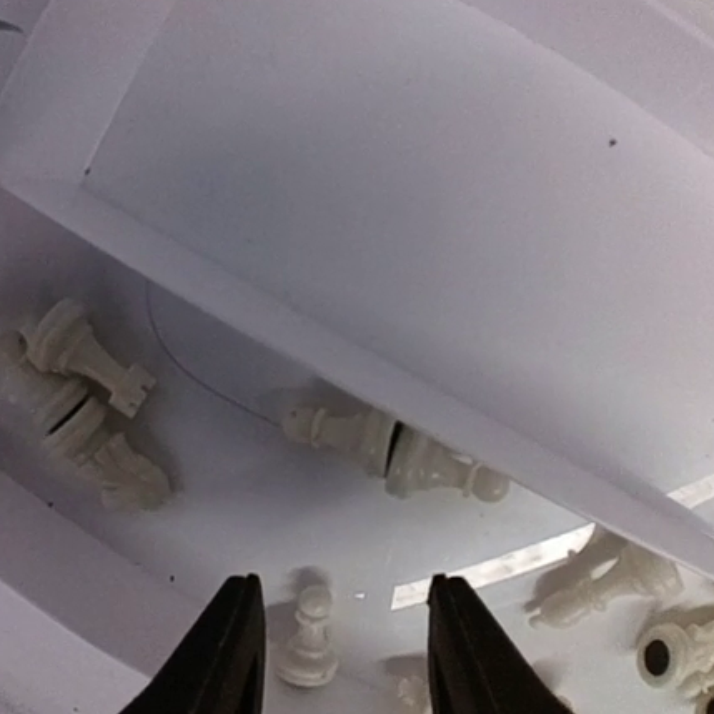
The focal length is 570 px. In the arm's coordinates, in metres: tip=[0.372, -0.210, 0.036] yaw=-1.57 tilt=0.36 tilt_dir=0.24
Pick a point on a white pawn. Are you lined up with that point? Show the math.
White pawn: at (307, 663)
Going straight down, the gripper lands at: (359, 527)
Offset right in the image ~ -0.013 m
Offset up in the image ~ -0.039 m
Image right, in the arm's axes = (cos(yaw), sin(yaw)) = (cos(-1.57), sin(-1.57)) = (0.001, -1.000)
Image up, in the arm's axes = (-sin(yaw), cos(yaw)) = (1.000, 0.001)
Move = offset right * image right + offset up * image up = -0.013 * (0.001, -1.000) + (-0.039) * (1.000, 0.001) = (-0.039, 0.013) m
Target = tip + move = (0.372, -0.210) + (-0.039, 0.013) = (0.333, -0.197) m
Length of the move = sqrt((-0.039)**2 + 0.013**2) = 0.041 m
Lined up (within 0.02 m)? 0.041 >= 0.02, so no
